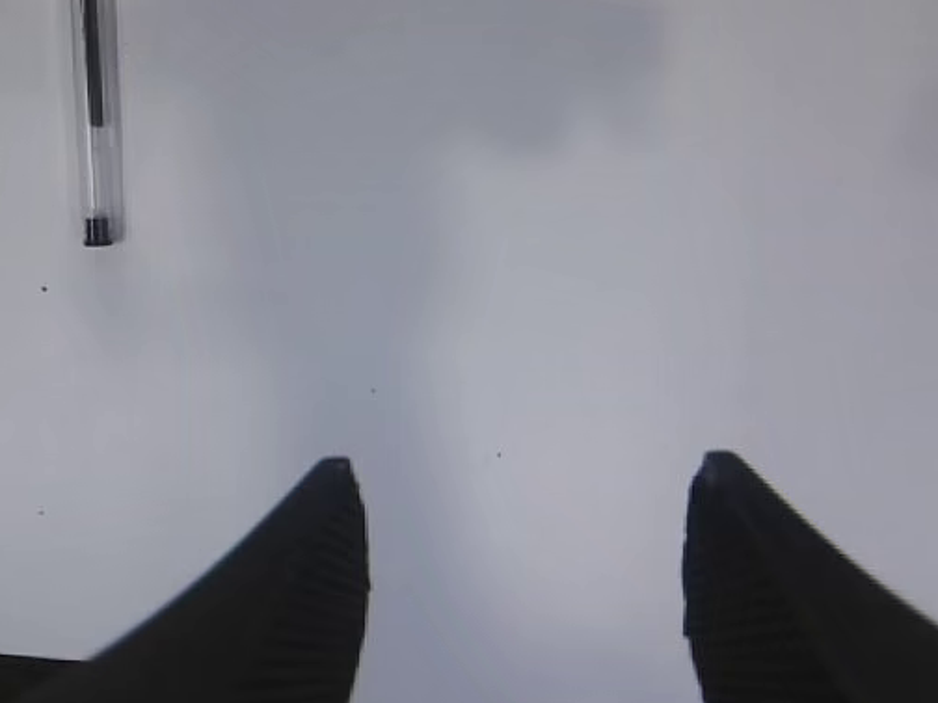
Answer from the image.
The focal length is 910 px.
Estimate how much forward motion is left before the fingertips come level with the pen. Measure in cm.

I'd say 19.0 cm.

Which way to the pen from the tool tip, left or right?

I'm going with left.

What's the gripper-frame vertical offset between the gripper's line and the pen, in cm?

Approximately 1.9 cm up.

